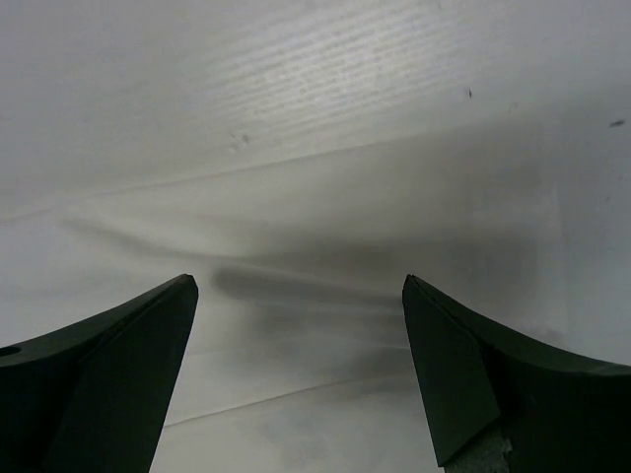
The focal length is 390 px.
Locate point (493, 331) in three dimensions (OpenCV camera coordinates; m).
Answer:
(0.042, 0.021, 0.091)

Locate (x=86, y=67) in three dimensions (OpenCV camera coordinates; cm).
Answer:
(-9.7, -7.4, 16.1)

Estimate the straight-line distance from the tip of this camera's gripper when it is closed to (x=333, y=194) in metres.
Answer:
0.039

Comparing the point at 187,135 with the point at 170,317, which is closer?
the point at 170,317

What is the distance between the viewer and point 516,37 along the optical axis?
0.128 meters

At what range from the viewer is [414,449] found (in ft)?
0.616

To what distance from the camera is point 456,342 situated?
95 mm

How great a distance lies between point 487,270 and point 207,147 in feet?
0.411

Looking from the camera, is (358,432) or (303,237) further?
(358,432)

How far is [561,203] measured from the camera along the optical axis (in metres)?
0.141

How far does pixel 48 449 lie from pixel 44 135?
155 mm

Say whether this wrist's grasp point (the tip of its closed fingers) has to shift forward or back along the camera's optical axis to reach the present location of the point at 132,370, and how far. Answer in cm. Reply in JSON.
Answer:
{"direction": "back", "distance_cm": 5.1}

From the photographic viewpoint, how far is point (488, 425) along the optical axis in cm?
7.8

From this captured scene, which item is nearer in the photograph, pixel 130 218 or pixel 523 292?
pixel 523 292

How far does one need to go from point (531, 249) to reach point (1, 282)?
0.264m

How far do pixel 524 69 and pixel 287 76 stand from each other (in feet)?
0.273

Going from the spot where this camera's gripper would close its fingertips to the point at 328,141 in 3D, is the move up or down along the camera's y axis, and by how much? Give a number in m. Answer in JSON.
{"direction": "up", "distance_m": 0.056}

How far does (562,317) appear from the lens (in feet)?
0.505

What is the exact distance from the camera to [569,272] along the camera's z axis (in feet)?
0.486

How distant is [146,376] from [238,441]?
12.7 centimetres

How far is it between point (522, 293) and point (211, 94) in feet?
0.486

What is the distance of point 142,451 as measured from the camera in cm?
10.5

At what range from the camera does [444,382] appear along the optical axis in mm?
104

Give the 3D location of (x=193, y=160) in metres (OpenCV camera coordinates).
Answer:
(-0.052, -0.035, 0.165)

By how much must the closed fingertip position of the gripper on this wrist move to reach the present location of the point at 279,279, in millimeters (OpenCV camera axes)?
(-10, 0, 25)

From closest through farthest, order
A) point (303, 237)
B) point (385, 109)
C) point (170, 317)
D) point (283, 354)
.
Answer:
1. point (170, 317)
2. point (385, 109)
3. point (303, 237)
4. point (283, 354)

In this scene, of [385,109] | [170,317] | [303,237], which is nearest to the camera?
[170,317]
